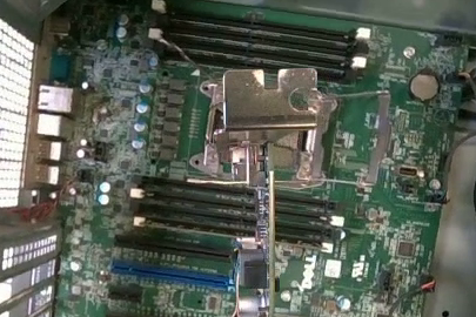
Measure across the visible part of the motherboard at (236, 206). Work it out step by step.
True size ~ 28.8 cm
Endpoints: (60, 197), (438, 217)
Size in the image = sqrt((438 - 60)**2 + (217 - 197)**2) = 379 px
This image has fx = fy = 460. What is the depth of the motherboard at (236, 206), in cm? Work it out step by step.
Depth = focal length * true size / size in the image = 460 * 28.8 / 379 = 35.0 cm
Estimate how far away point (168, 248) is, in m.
0.347
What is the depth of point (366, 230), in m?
0.350
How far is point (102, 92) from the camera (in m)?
0.348
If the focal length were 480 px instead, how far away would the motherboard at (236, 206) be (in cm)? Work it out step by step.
Depth = focal length * true size / size in the image = 480 * 28.8 / 379 = 36.5 cm
